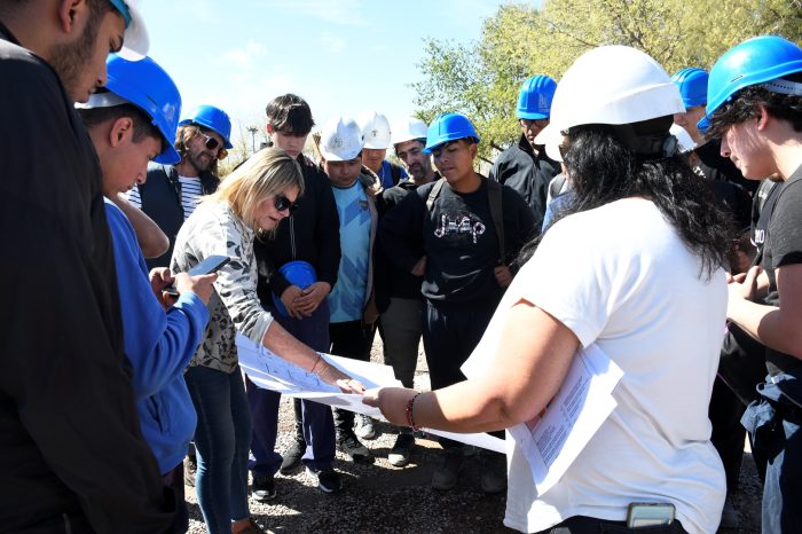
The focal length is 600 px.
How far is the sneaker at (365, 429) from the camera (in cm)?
464.5
